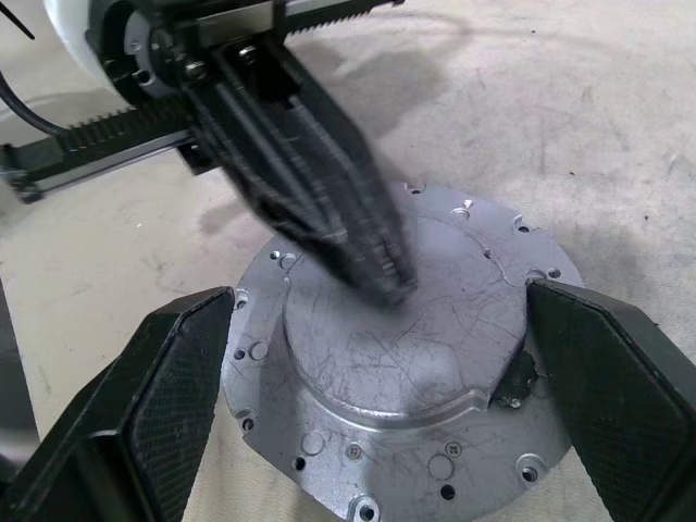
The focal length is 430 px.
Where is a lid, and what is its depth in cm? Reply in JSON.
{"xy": [413, 381], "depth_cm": 8.9}
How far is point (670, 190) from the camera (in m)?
0.150
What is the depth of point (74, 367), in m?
0.156
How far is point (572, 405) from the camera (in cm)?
8.2
